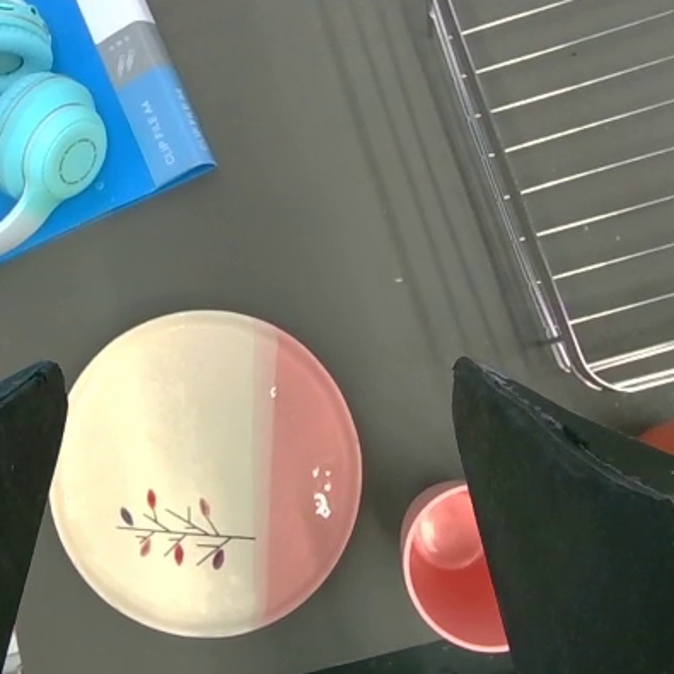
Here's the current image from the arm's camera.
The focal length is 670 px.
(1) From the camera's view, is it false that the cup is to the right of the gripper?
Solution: no
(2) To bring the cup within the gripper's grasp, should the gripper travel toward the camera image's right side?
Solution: yes
